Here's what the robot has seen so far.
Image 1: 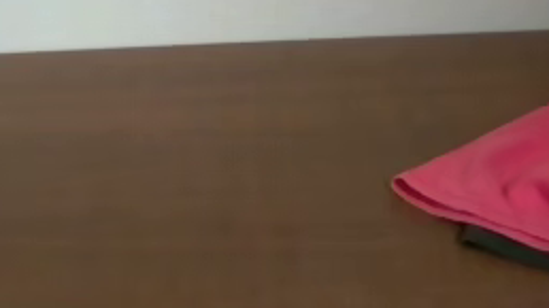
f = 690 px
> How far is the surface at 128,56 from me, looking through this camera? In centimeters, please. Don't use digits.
Fifty-nine centimetres.
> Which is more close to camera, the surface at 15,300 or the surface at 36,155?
The surface at 15,300.
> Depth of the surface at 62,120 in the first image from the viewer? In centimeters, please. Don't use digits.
Fifty centimetres.
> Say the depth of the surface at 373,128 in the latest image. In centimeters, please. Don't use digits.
Forty-eight centimetres.
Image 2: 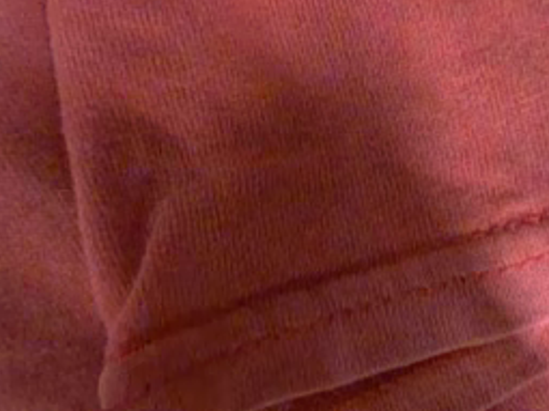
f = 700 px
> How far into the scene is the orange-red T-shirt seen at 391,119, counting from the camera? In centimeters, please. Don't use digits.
Ten centimetres.
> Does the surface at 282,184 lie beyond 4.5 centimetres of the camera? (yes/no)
Yes.
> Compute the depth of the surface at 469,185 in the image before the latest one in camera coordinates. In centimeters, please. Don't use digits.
Forty centimetres.
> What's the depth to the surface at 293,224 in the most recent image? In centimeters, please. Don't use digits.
Ten centimetres.
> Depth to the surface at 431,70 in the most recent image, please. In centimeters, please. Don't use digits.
Ten centimetres.
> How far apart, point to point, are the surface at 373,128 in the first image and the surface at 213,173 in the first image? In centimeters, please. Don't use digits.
Twelve centimetres.
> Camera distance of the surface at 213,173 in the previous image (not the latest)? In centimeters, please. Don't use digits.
Forty-four centimetres.
